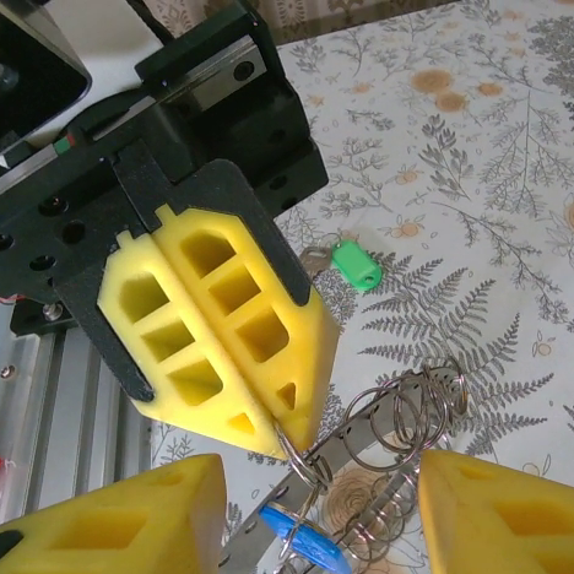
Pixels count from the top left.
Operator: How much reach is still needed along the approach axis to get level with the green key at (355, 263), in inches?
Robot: 9.6 in
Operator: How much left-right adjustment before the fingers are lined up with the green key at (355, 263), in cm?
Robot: right: 2.8 cm
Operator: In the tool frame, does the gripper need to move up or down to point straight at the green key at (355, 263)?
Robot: down
